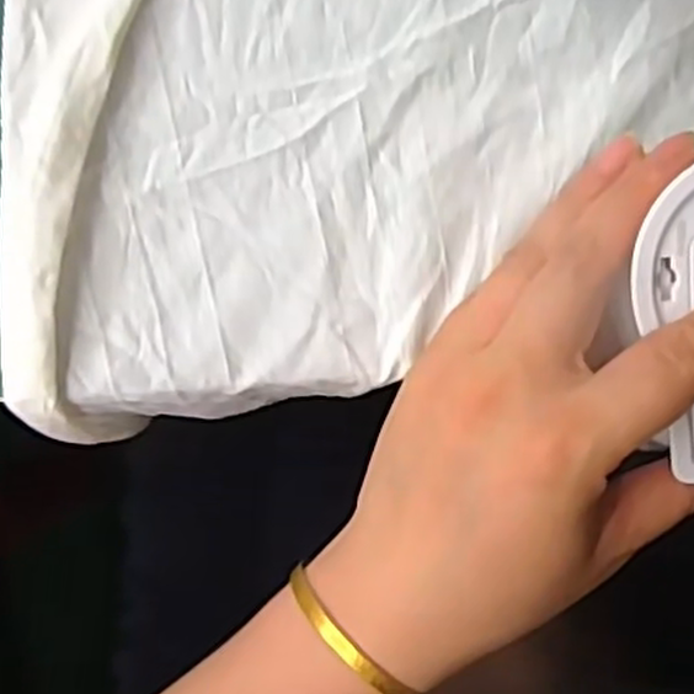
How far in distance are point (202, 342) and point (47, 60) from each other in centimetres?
9.4

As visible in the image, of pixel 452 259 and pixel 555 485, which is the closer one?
pixel 555 485

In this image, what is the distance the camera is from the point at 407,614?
0.251 meters

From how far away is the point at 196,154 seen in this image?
0.295 m

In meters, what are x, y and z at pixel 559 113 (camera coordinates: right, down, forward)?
(0.066, -0.072, 0.294)

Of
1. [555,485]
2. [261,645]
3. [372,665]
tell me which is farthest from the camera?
[261,645]

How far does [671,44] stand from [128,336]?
7.51 inches

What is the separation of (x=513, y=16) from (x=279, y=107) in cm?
7.7

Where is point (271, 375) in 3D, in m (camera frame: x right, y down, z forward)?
(-0.024, 0.009, 0.297)

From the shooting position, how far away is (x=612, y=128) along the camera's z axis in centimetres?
29.2

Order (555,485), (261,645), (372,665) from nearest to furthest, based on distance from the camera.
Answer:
1. (555,485)
2. (372,665)
3. (261,645)

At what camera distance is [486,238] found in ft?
0.970

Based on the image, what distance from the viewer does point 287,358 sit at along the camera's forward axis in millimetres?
296

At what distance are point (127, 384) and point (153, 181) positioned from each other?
64mm

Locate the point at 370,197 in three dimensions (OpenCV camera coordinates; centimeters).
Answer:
(0.8, -4.6, 29.5)

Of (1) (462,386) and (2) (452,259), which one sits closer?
(1) (462,386)

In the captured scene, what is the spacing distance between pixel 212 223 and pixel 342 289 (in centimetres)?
4.6

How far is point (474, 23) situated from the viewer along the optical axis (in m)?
0.294

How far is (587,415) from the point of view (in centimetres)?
23.2

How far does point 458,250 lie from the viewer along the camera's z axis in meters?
0.295

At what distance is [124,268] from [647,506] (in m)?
0.176

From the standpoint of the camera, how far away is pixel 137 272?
11.67 inches

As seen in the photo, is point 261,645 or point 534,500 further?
point 261,645
